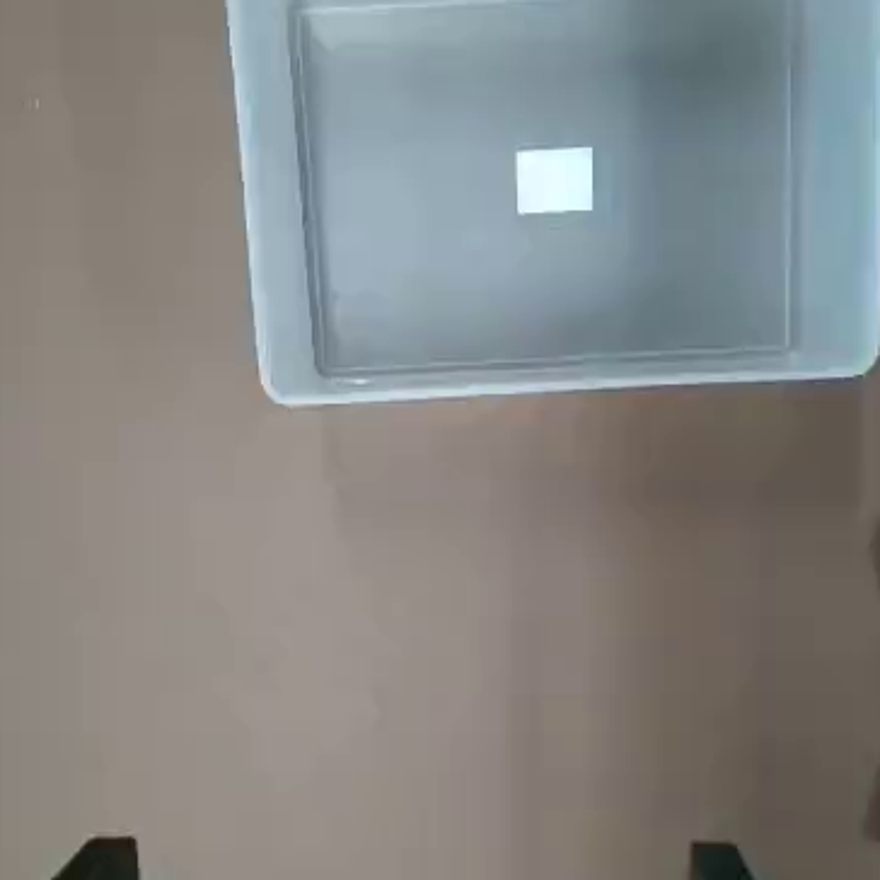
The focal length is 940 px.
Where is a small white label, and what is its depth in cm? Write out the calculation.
Position in the image: (554, 177)
Edge pixels: (518, 181), (593, 181)
Span in the image = 593 − 518 = 75 px
Real span ≈ 4.5 cm
Distance = focal length × real span / span in the image = 940 × 4.5 / 75 = 56.4 cm
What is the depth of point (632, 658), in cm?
61.4
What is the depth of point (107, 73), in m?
0.55
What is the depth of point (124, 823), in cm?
64.0
